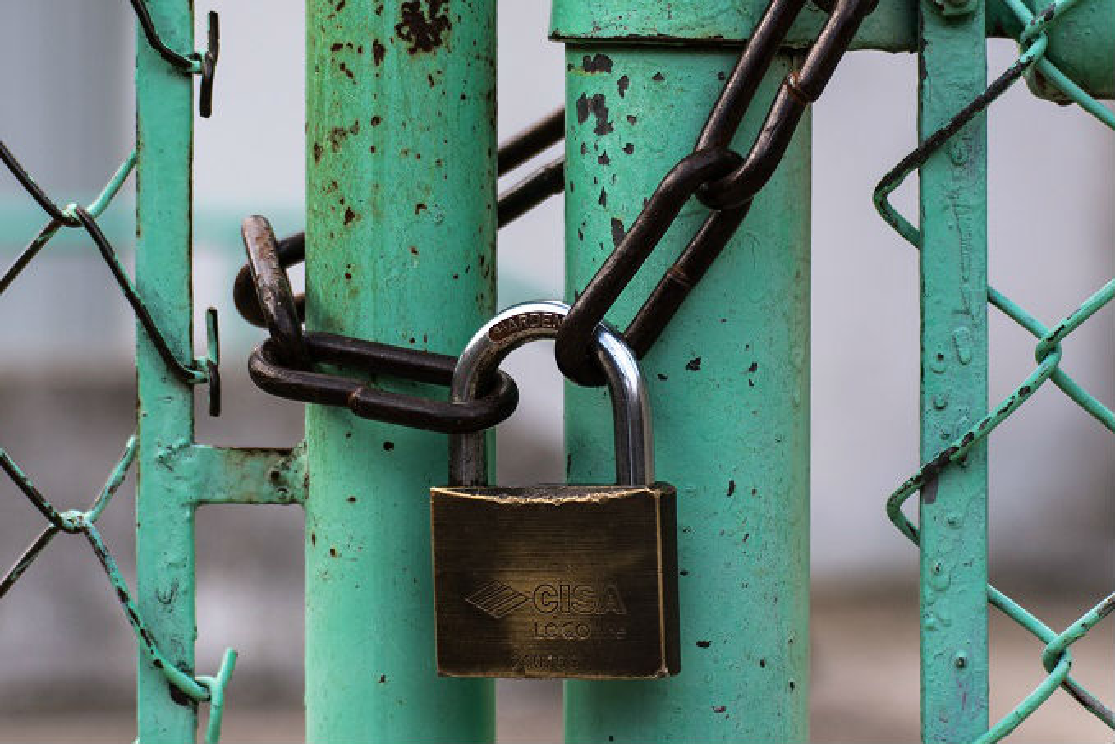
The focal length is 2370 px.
Operator: Give an estimate of the overall length of the rusty chain link at column 358, row 355. (Unit: centimetres) Answer in a sentence.
Robot: In real life, the rusty chain link at column 358, row 355 is about 5.4 cm long.
Operator: Let me know the depth of the padlock. (Unit: centimetres) Answer in a sentence.
Robot: The range from the camera to the padlock is 48.6 cm.
Operator: If you measured the longest edge of the engraved cisa logo and of the padlock, which would be greater? Answer in a sentence.
Robot: The larger object between the engraved cisa logo and the padlock turns out to be the padlock.
Operator: How far is the rusty chain link at column 358, row 355 from where the picture was taken? (Unit: centimetres) Answer in a sentence.
Robot: The rusty chain link at column 358, row 355 has a depth from the camera of 49.5 cm.
